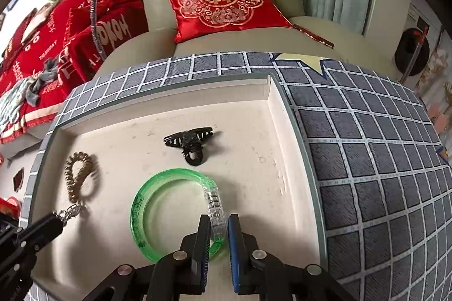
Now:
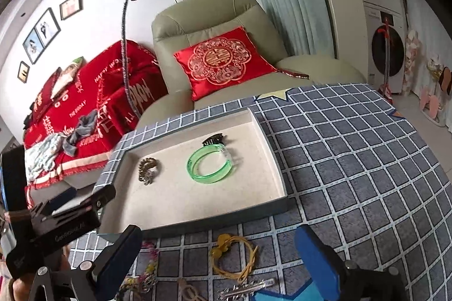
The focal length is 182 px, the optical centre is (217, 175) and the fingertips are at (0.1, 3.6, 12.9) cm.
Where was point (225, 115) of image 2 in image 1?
[222, 81]
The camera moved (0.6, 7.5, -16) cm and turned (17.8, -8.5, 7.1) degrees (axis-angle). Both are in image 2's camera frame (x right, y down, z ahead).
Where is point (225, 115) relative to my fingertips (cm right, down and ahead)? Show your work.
In image 1: (222, 81)
Lens distortion: too large to triangulate
Estimated depth ≈ 33.6 cm
Right of the camera ≈ 1.6 cm
Down from the camera ≈ -11.4 cm
From the fingertips = (right, down, depth) - fingertips = (1.6, -11.4, 33.6) - (0.1, 3.6, 12.9) = (1.5, -15.0, 20.7) cm
Is that point where the fingertips would close? no
